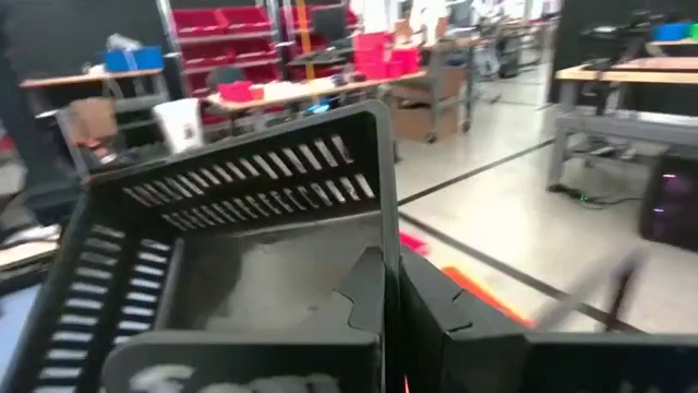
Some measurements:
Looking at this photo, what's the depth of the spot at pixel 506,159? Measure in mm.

Maybe 3082 mm.

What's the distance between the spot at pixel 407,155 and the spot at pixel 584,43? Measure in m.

Looks like 1.582 m.

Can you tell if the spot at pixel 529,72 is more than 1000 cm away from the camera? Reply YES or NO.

NO

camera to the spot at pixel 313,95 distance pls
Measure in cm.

About 258.8 cm.

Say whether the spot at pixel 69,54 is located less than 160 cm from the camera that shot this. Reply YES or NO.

NO

